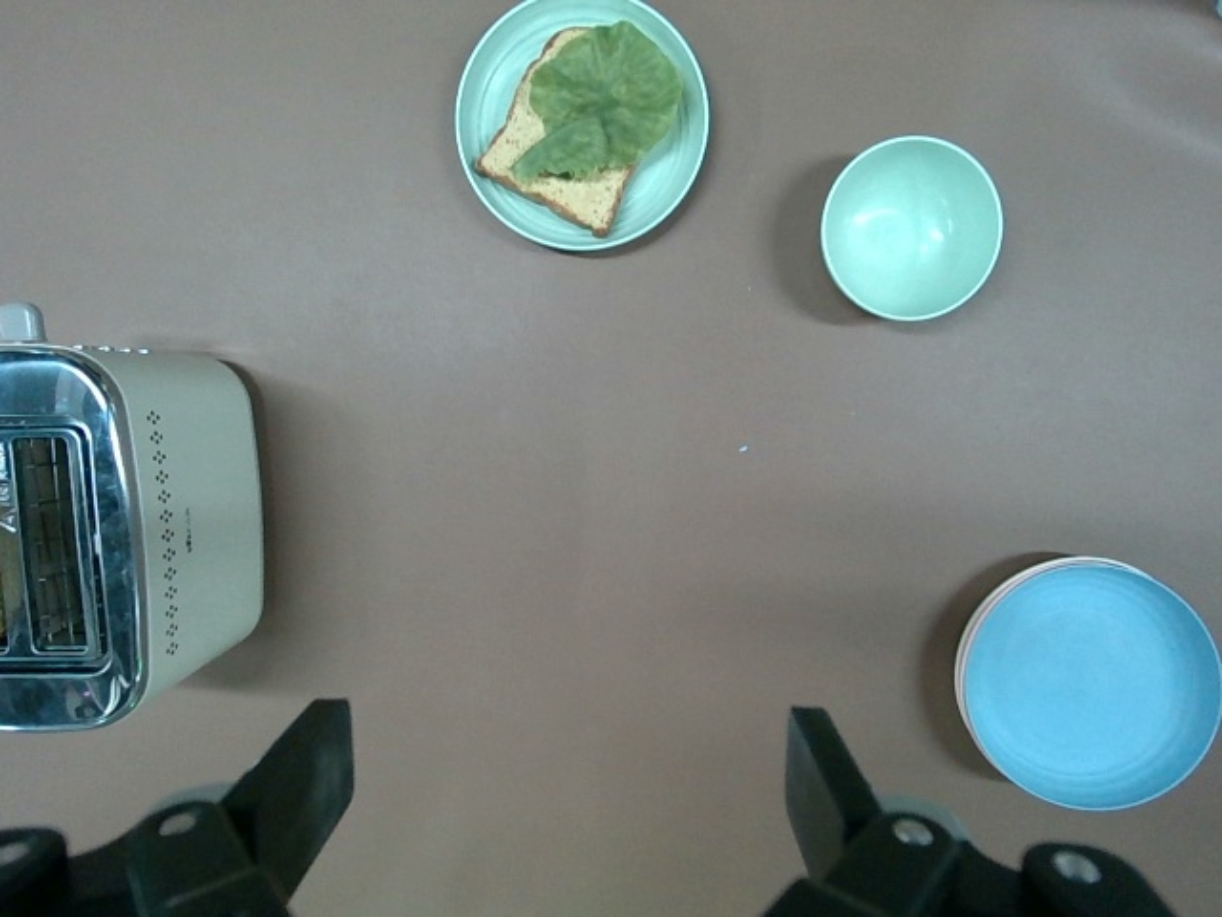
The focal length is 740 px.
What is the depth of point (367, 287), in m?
0.616
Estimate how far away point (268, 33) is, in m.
0.596
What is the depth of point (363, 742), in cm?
65.8
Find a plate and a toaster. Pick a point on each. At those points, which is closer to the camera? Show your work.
Plate: pixel (510, 46), depth ≈ 58.5 cm
Toaster: pixel (128, 457), depth ≈ 46.4 cm
Compare the depths: 46.4 < 58.5
Closer to the camera: toaster
